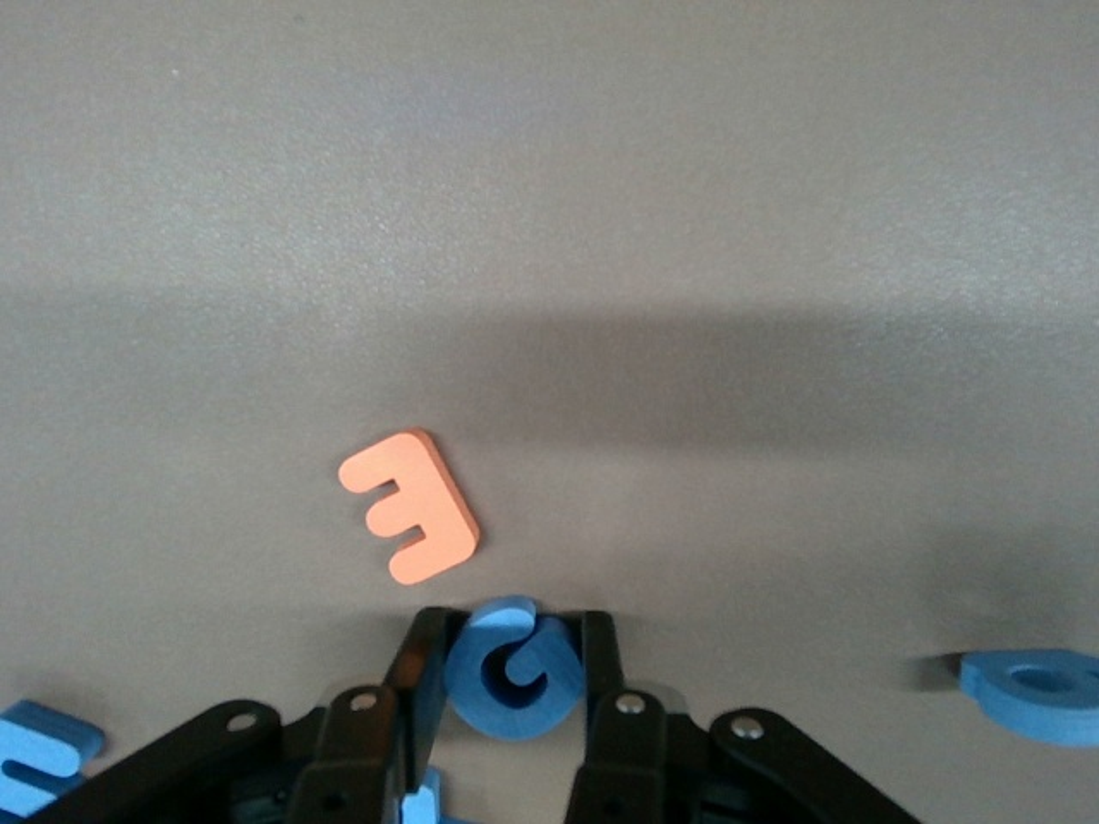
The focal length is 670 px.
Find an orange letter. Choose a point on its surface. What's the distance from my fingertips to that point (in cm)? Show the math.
Where the fingertips would meet: at (513, 670), depth ≈ 16.4 cm
Orange letter: at (425, 502), depth ≈ 14.5 cm
Ahead = object depth − fingertip depth = 14.5 − 16.4 = -1.9 cm
Right of the fingertips ≈ -1.8 cm
Down from the fingertips ≈ -4.4 cm
Distance = √(ahead² + right² + down²) = √((-1.9)² + (-1.8)² + (-4.4)²) = 5.1 cm
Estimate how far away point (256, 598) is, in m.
0.158
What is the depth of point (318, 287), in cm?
14.5
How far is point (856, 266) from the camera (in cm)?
14.2
